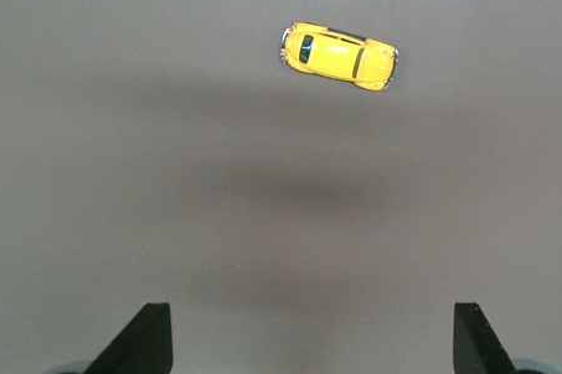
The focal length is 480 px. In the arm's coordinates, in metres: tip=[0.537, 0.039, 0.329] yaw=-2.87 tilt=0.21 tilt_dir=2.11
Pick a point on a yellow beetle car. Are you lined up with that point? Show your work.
Yellow beetle car: pixel (321, 51)
Where the gripper would land: (313, 96)
Error right in the image ≈ 0.010 m
Error up in the image ≈ 0.050 m
Image right, in the arm's axes = (cos(yaw), sin(yaw)) = (cos(-2.87), sin(-2.87)) = (-0.963, -0.268)
Image up, in the arm's axes = (-sin(yaw), cos(yaw)) = (0.268, -0.963)
Move = error right * image right + error up * image up = 0.010 * (-0.963, -0.268) + 0.050 * (0.268, -0.963) = (0.004, -0.051) m
Goal = tip + move = (0.537, 0.039) + (0.004, -0.051) = (0.541, -0.012) m
Length of the move = sqrt(0.004^2 + (-0.051)^2) = 0.051 m
Lined up (within 0.02 m)? 0.051 >= 0.02, so no
